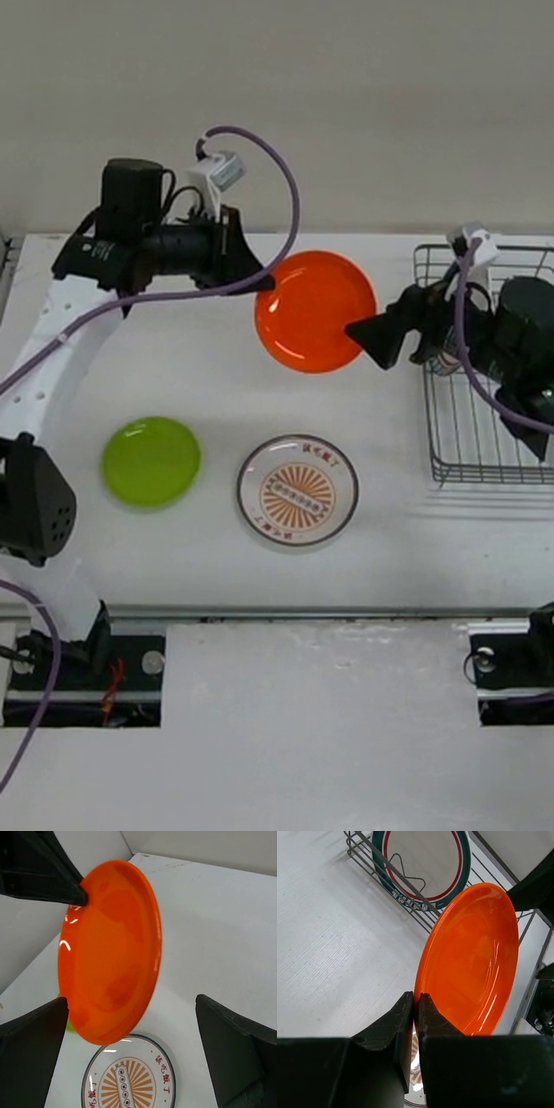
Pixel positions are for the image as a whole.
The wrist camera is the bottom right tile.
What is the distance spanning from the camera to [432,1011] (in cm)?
10.5

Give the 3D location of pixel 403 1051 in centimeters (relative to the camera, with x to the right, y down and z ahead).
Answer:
(-0.4, 3.0, 8.3)

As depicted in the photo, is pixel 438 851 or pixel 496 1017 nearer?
pixel 496 1017

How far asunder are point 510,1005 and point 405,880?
0.400 meters

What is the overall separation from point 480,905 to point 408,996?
0.095 metres

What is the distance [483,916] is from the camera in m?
0.184

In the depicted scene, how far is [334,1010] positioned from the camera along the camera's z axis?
0.389 metres

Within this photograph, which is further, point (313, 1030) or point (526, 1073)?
point (313, 1030)

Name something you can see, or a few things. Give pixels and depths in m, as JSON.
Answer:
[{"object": "teal-rimmed plate", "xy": [422, 863], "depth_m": 0.427}]

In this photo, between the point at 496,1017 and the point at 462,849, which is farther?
the point at 462,849

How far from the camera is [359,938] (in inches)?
17.32

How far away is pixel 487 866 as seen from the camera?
664 millimetres

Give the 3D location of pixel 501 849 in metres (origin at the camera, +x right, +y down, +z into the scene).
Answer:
(0.266, -0.371, 0.684)

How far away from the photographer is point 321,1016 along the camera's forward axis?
14.89 inches

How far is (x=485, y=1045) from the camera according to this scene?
0.032 metres

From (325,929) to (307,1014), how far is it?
153 millimetres

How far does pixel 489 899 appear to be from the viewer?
17.6cm

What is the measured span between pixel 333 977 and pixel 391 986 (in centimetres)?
10.7
